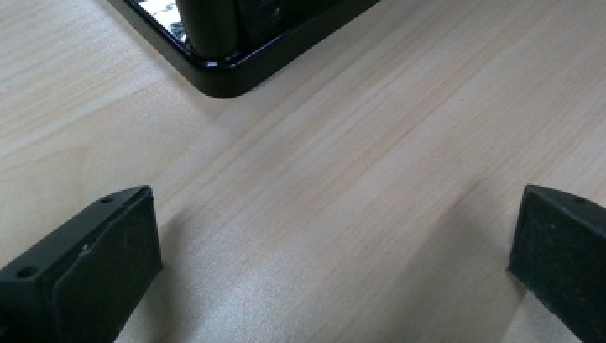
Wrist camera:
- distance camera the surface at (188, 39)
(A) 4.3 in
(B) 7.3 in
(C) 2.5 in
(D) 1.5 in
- (A)
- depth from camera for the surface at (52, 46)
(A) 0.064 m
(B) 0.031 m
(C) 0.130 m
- (C)
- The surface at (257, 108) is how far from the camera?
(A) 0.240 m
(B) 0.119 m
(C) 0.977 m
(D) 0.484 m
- (B)
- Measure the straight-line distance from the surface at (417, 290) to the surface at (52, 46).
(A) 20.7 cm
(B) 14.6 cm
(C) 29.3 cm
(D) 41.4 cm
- (B)
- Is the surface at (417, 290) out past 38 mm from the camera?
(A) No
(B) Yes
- (B)
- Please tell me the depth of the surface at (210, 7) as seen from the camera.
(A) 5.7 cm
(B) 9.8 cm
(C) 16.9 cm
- (B)
